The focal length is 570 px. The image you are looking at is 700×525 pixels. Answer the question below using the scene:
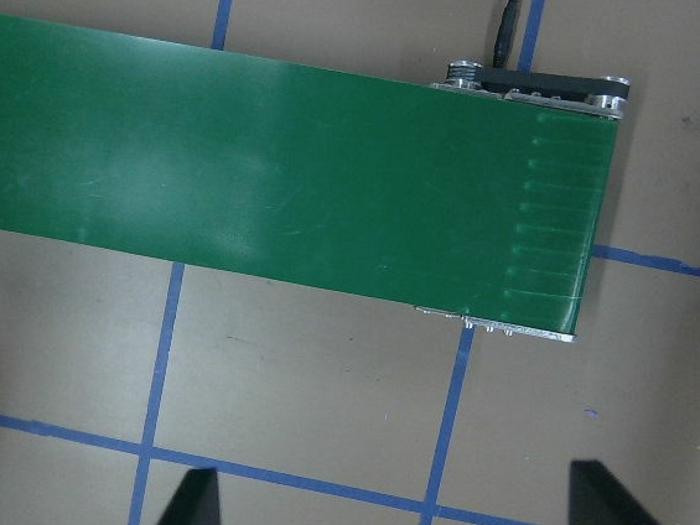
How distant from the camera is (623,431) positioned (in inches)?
18.48

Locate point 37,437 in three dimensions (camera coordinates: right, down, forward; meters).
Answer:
(-0.267, 0.150, 0.489)

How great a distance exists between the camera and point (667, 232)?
1.493 feet

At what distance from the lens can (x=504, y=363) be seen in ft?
1.537

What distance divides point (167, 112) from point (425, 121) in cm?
17.8

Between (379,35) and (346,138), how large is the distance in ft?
0.372

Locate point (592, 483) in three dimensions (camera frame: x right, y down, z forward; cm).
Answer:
(5.6, 5.1, 13.1)

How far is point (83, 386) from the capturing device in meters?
0.484

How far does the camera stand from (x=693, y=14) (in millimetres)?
441

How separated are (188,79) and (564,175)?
265 millimetres

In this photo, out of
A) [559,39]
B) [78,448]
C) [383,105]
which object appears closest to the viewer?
[383,105]

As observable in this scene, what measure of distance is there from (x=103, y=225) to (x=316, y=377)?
0.203 meters

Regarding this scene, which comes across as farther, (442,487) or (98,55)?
(442,487)

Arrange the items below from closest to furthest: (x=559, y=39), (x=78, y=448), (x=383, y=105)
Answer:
(x=383, y=105) < (x=559, y=39) < (x=78, y=448)

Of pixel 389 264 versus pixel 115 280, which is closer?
pixel 389 264

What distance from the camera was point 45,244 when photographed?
475 mm

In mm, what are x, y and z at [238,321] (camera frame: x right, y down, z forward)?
(-92, 49, 474)

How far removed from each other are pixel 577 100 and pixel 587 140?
3.1 cm

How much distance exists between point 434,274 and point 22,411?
370 mm

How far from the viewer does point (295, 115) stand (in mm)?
393

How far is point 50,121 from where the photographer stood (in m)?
0.399

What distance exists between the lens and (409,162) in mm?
392
